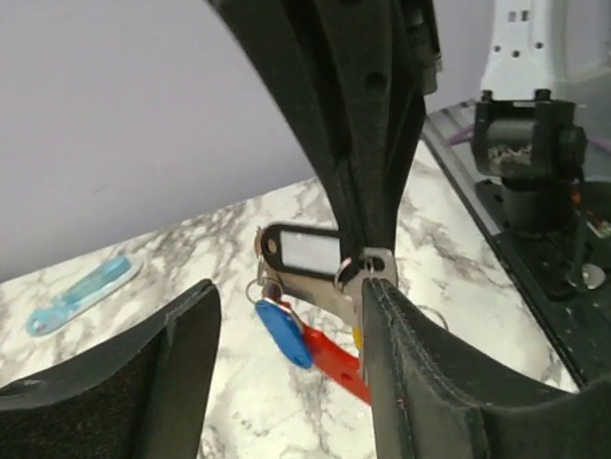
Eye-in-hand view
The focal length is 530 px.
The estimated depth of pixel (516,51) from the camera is 0.423 meters.
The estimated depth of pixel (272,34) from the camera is 0.163 meters.
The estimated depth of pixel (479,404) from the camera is 0.060 meters.
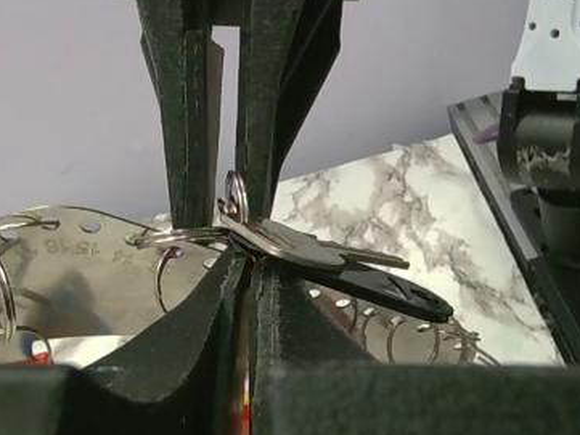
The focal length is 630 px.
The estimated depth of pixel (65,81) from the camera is 0.734 meters.
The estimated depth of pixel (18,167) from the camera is 0.801 meters.
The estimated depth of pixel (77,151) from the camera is 0.787 meters.
